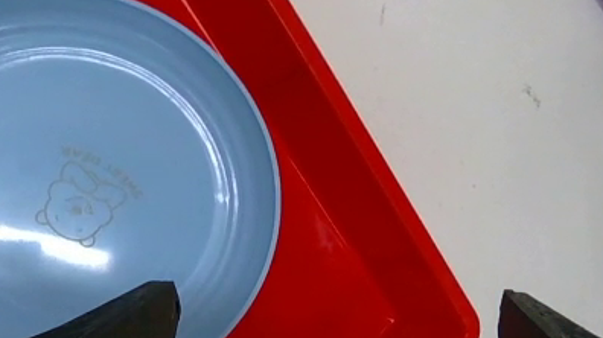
Is the blue plate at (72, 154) on the gripper's right or left side?
=> left
How deep is the blue plate relative to the fingertips, in the gripper's pointing direction, in cm?
=> 13.3
